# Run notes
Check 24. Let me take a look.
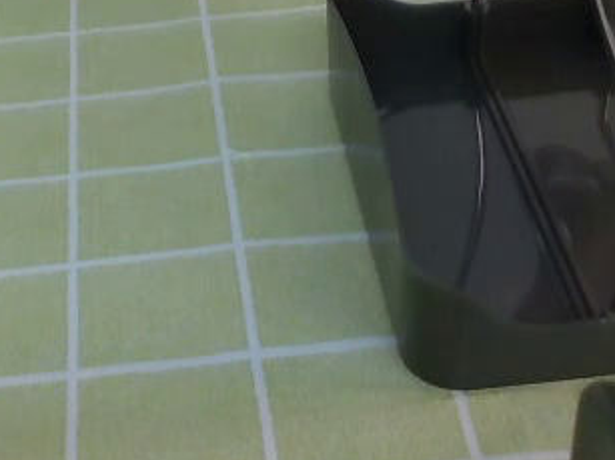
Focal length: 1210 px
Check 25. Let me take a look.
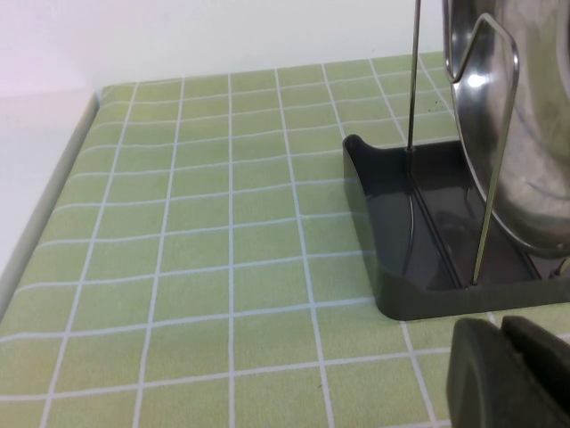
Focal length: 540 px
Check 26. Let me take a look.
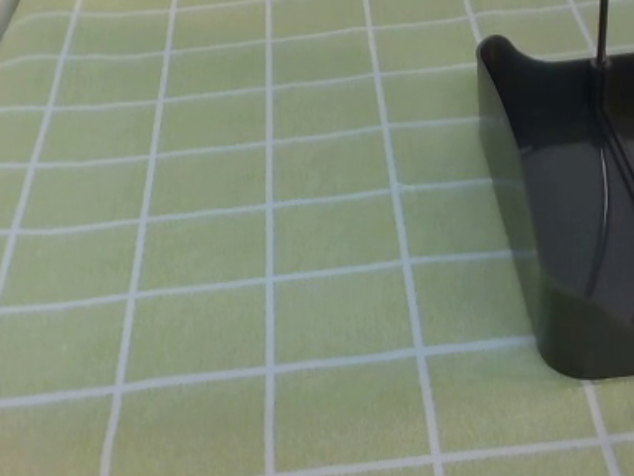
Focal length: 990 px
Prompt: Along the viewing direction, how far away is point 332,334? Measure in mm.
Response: Point 332,334 sits about 346 mm away.

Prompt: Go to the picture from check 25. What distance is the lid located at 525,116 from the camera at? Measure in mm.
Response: Its depth is about 342 mm.

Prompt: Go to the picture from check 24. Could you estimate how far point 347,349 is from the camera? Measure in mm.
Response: 338 mm from the camera.

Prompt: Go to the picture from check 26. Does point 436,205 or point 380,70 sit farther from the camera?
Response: Point 380,70 is further away.

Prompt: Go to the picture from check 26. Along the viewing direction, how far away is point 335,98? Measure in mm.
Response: 455 mm, roughly.

